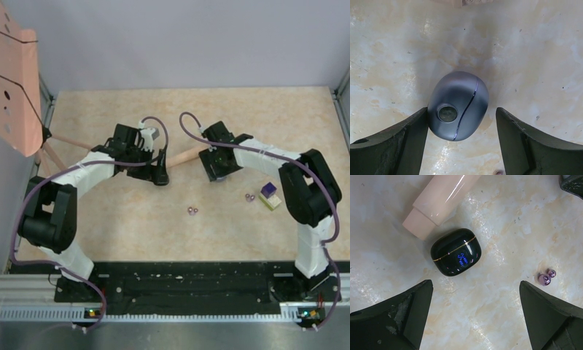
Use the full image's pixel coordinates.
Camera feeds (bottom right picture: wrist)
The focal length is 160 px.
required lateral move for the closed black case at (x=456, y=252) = left
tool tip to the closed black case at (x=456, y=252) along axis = 4 cm
